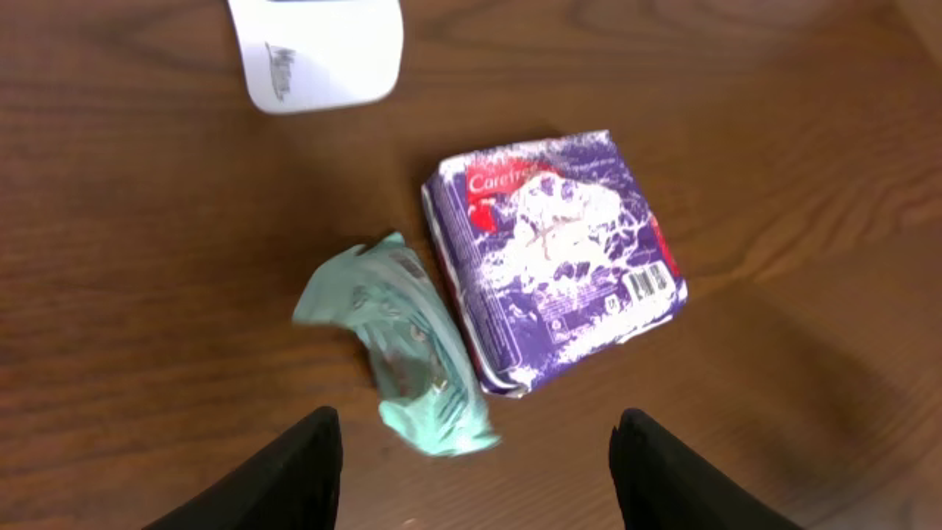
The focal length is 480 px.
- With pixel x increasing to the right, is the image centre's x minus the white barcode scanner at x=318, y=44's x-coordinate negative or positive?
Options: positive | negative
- positive
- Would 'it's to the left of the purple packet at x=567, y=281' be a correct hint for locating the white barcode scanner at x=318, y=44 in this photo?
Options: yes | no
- yes
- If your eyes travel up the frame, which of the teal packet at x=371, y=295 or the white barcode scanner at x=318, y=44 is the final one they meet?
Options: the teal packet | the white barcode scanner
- the white barcode scanner
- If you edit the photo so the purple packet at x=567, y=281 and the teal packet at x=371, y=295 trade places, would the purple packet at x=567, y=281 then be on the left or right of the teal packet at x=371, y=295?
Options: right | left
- left
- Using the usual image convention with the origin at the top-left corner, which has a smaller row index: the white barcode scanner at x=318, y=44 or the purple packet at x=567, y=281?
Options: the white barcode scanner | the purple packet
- the white barcode scanner
